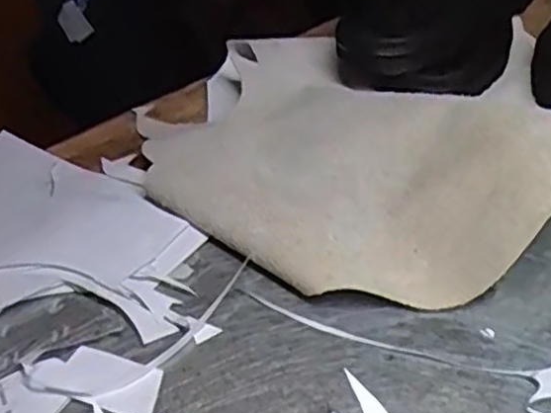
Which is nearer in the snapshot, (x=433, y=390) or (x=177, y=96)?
(x=433, y=390)

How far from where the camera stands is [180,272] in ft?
1.463

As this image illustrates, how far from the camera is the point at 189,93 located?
24.58 inches

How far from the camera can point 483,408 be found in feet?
1.192

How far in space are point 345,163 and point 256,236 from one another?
4.43 inches

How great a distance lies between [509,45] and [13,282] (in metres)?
0.448

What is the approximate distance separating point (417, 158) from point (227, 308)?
0.173 metres

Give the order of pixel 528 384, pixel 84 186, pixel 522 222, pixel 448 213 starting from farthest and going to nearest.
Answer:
pixel 84 186 > pixel 448 213 > pixel 522 222 > pixel 528 384

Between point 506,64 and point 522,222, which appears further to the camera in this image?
point 506,64

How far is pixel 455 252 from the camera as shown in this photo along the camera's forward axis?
0.433 m

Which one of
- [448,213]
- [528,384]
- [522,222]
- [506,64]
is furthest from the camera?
[506,64]

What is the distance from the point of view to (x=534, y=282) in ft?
1.417

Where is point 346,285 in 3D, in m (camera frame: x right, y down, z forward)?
(0.041, 0.045, 0.420)

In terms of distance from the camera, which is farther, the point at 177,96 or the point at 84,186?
the point at 177,96

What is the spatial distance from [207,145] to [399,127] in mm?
140

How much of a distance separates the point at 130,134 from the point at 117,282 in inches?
6.93

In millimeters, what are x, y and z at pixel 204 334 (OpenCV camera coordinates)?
(-40, 72, 411)

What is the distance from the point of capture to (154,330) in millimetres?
412

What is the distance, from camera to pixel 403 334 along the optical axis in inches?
15.99

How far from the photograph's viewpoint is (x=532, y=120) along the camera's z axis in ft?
1.540

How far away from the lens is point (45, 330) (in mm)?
418

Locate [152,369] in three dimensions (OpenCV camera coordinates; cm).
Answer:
(-6.6, 8.7, 39.2)

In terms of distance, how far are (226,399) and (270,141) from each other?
226 mm
